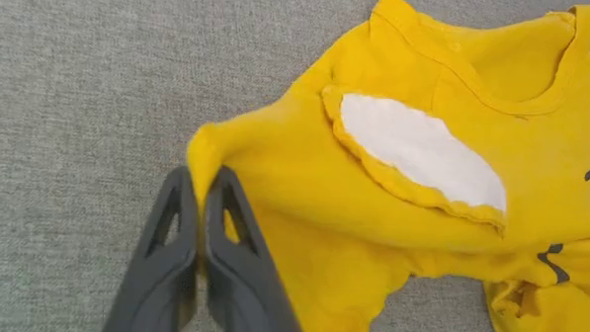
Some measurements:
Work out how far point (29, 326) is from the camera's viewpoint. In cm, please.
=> 14.0
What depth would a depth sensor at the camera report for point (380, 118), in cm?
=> 21.4
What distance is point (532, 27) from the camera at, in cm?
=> 30.1
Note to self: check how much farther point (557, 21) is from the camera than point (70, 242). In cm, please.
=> 16.6
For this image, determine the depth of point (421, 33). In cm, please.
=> 24.9
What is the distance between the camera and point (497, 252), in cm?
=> 21.1
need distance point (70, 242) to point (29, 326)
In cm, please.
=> 2.7
